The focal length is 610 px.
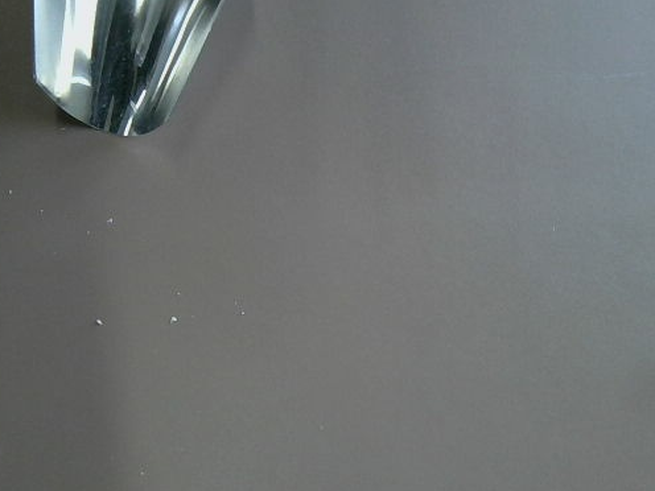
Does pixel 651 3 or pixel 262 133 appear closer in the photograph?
pixel 262 133

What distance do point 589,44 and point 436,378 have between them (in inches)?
8.06

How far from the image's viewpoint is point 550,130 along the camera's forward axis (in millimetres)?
347

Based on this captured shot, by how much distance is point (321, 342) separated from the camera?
33.8cm

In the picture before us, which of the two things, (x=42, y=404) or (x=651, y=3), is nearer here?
(x=42, y=404)

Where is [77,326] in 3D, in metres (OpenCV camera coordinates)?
(-0.134, 0.044, 0.321)

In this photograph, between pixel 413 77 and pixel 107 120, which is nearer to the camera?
pixel 107 120

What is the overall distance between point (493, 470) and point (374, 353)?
0.322ft

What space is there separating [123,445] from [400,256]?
184 millimetres

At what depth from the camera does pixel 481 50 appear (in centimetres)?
34.0

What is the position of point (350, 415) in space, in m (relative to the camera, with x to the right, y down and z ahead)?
(0.013, 0.095, 0.342)

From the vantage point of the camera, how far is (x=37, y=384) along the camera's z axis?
1.049ft

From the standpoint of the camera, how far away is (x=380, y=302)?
341 millimetres

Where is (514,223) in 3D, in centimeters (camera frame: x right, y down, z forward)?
(10.4, -1.2, 34.7)

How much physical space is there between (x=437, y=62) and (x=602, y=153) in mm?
107

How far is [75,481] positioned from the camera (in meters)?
0.325

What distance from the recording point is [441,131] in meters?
0.339

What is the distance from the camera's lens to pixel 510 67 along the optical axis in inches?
13.47

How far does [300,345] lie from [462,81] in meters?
0.170

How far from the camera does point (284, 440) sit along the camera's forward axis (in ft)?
1.109
